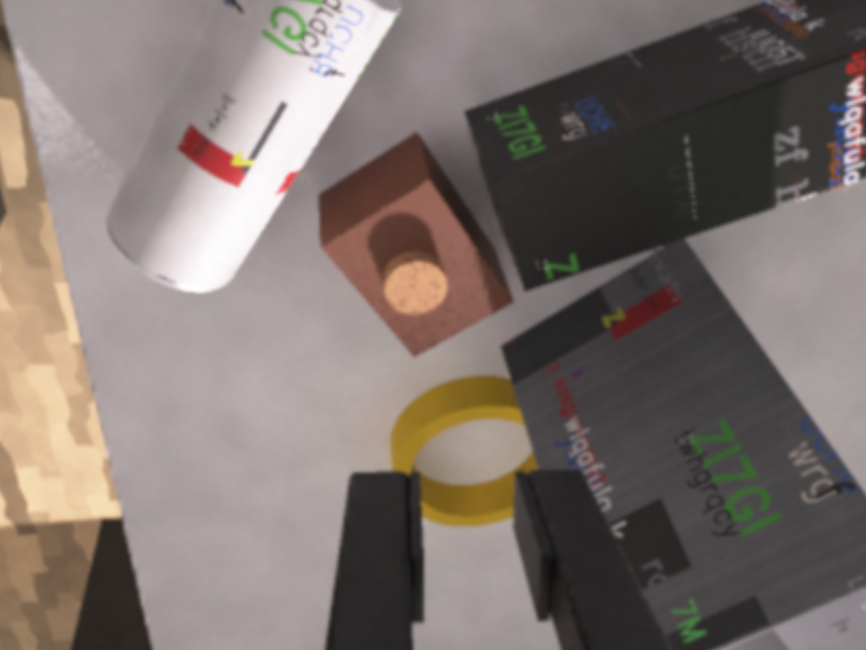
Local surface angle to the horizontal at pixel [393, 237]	0 degrees
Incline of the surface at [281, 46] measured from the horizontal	9 degrees
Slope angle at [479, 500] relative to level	90 degrees
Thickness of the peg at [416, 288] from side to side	2.5 centimetres
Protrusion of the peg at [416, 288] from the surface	0.8 centimetres
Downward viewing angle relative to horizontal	52 degrees
